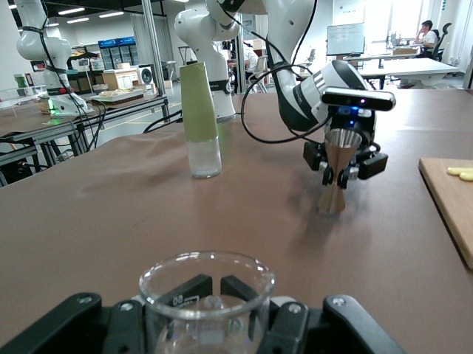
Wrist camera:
If the jigger at <342, 141> were dragged vertically to the bottom of the photo, would the bottom-left quarter contain it?
Answer:
no
To make the jigger at <342, 141>'s bounding box enclose the bottle at <197, 103> as well, do you extend it on the right or left side?
Answer:
left
Which of the cup at <219, 315> or the bottle at <197, 103> leaves more empty space between itself and the top of the image?
Answer:
the cup
If a printer prints this photo starting from its top edge, which of the bottle at <197, 103> or the cup at <219, 315> gets printed first?
Answer:
the bottle
